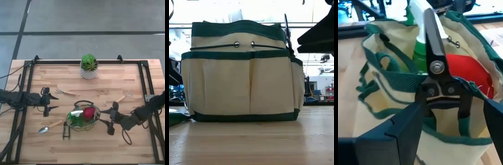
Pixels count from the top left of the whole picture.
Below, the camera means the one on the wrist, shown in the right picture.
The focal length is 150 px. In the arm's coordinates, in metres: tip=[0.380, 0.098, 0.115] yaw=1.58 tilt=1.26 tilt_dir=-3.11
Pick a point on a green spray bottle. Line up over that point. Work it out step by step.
Green spray bottle: at (418, 48)
Going straight down, the gripper lands at: (457, 130)
Gap right in the image ≈ -0.045 m
Gap up in the image ≈ 0.117 m
Image right, in the arm's axes = (cos(yaw), sin(yaw)) = (cos(1.58), sin(1.58)) = (-0.009, 1.000)
Image up, in the arm's axes = (-sin(yaw), cos(yaw)) = (-1.000, -0.009)
Move = gap right × image right + gap up × image up = -0.045 × (-0.009, 1.000) + 0.117 × (-1.000, -0.009) = (-0.117, -0.046) m
New position = tip + move = (0.380, 0.098) + (-0.117, -0.046) = (0.263, 0.052) m
Length of the move = √((-0.117)² + (-0.046)²) = 0.126 m
Lined up before the move (within 0.02 m)? 0.126 ≥ 0.02, so no
